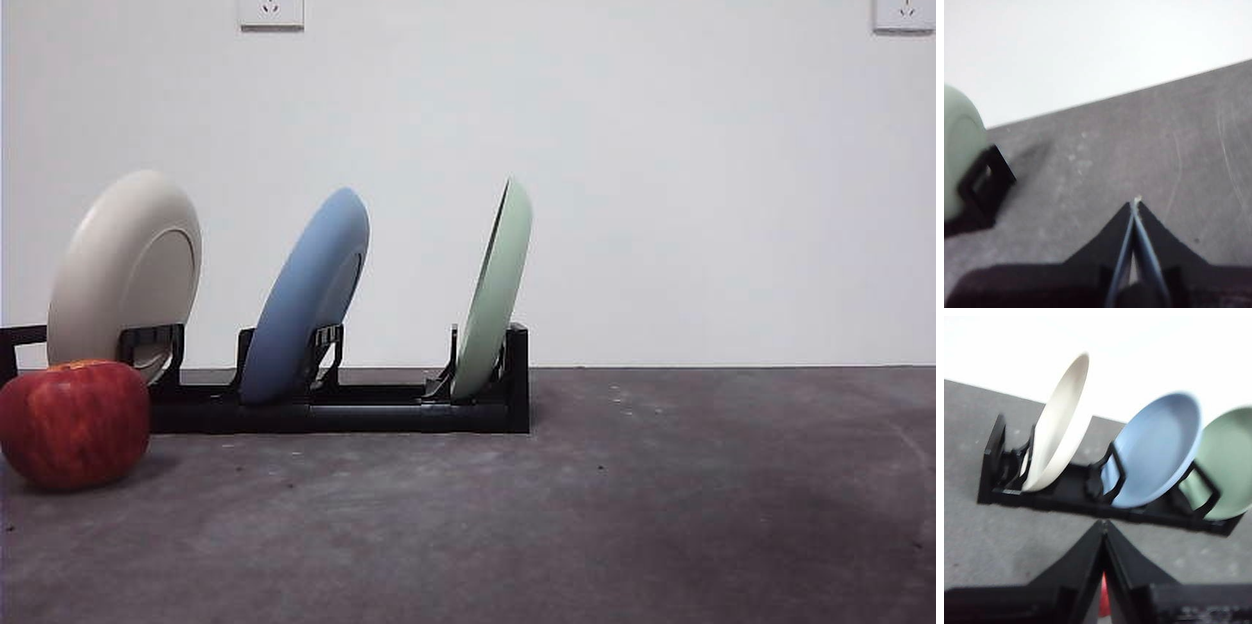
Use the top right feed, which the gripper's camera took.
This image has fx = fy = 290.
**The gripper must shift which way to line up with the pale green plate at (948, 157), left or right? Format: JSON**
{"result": "left"}

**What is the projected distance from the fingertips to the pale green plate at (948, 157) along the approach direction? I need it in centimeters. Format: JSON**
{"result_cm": 24.1}

